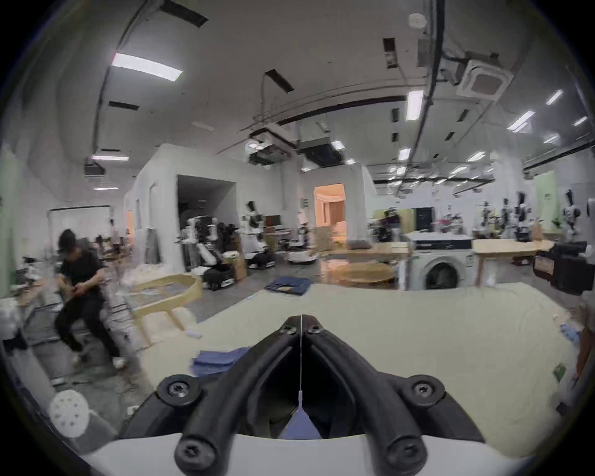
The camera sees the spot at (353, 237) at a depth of 624.5 centimeters.
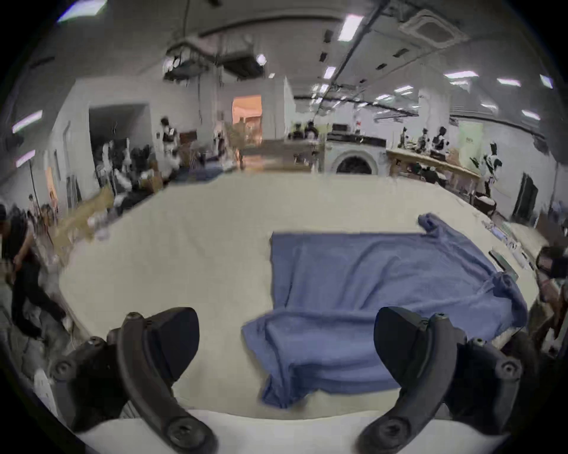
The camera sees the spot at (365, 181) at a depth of 87.5 centimeters.
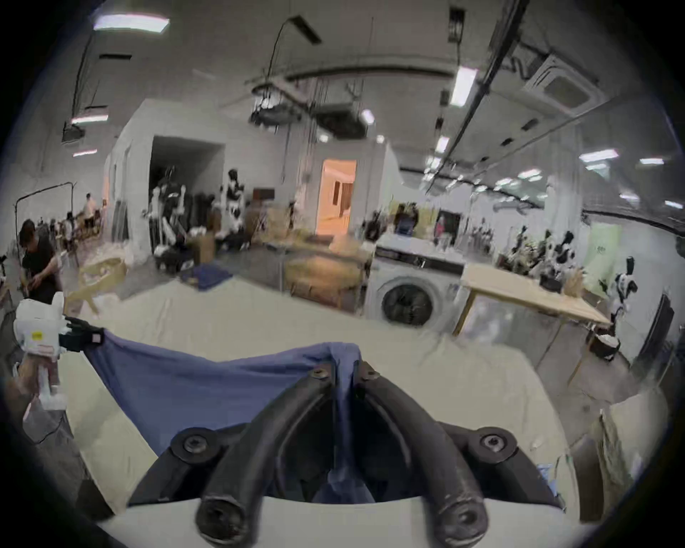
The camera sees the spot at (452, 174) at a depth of 657.6 centimeters.
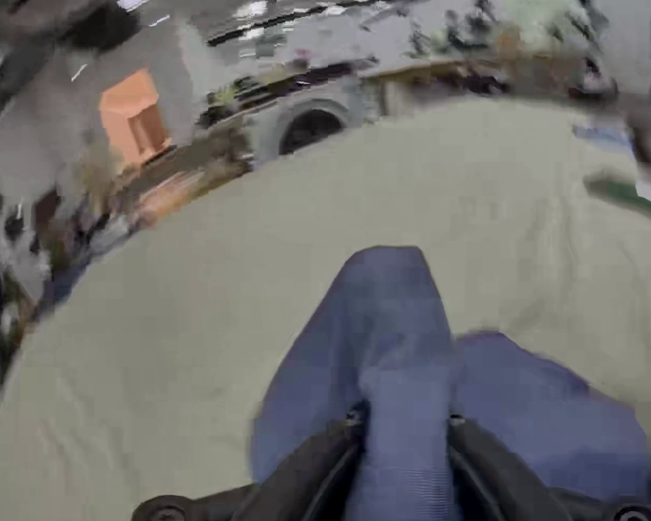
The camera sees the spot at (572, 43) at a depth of 211.0 centimeters.
